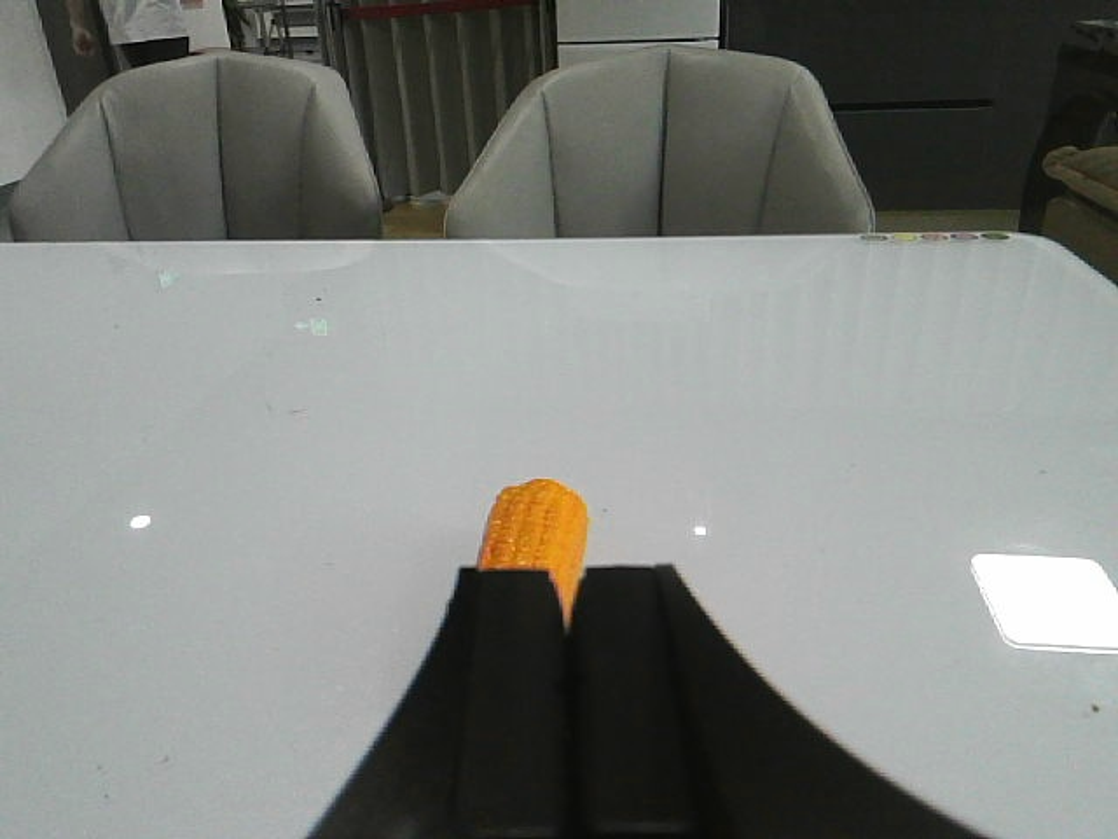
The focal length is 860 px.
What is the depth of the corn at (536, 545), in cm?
37.1
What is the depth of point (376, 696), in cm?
34.1
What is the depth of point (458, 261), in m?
0.84
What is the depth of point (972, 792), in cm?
29.2
